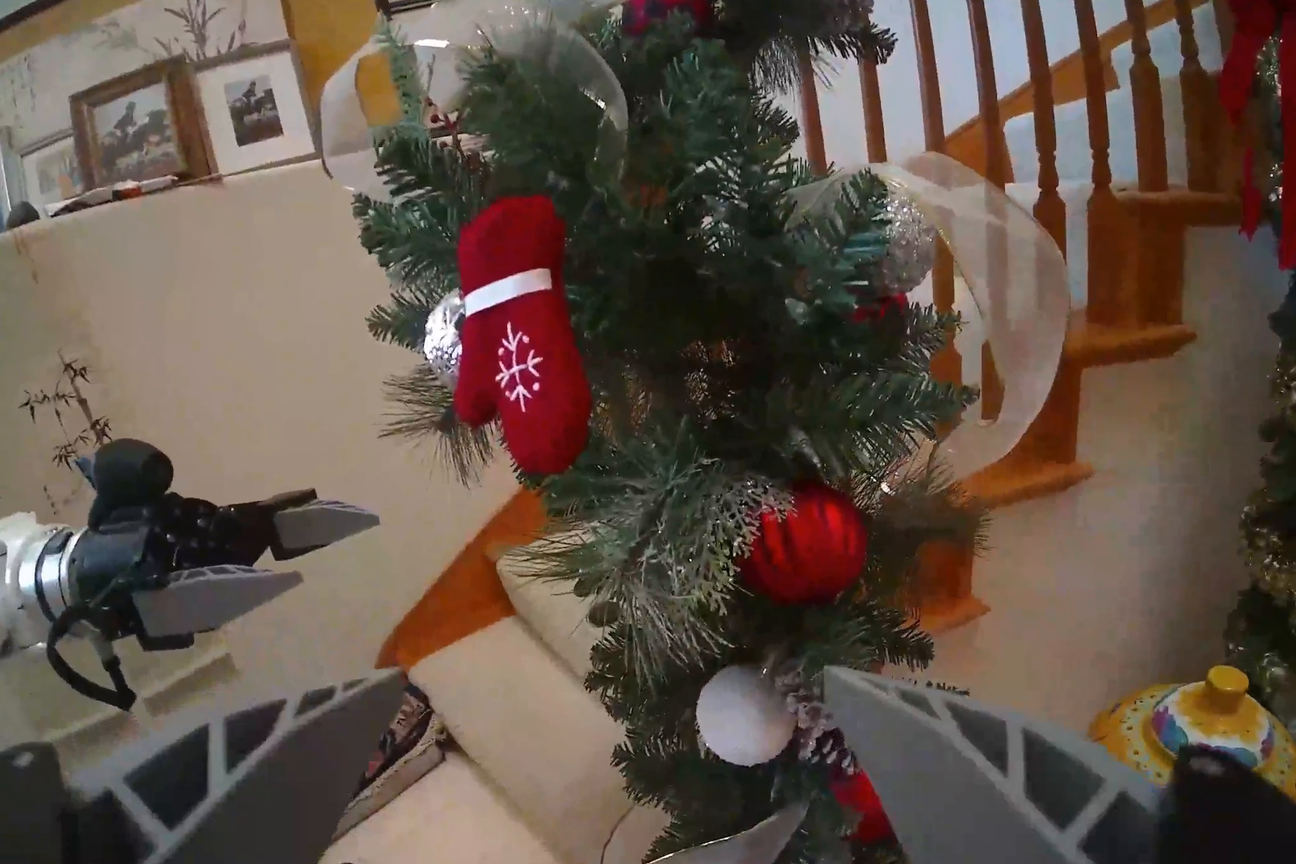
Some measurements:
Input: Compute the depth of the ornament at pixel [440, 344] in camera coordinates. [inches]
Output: Approximately 15.9 inches.
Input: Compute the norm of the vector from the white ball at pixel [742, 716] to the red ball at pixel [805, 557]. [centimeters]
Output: Approximately 13.5 centimeters.
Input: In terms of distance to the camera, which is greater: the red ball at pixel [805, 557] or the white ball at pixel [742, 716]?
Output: The white ball.
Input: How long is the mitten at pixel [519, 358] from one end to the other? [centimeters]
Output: Approximately 12.6 centimeters.
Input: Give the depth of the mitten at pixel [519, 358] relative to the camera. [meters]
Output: Approximately 0.287 meters.
